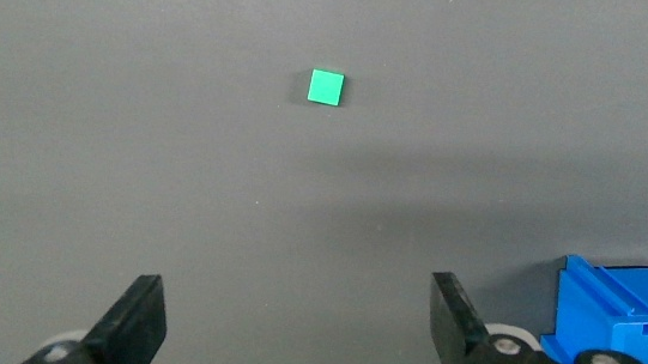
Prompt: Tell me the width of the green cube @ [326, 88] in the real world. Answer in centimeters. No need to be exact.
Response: 4 cm

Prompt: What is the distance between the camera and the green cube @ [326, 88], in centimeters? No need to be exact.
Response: 55 cm

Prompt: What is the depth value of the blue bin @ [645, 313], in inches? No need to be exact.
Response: 19 in

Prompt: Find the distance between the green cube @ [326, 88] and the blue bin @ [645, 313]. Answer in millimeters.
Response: 412 mm

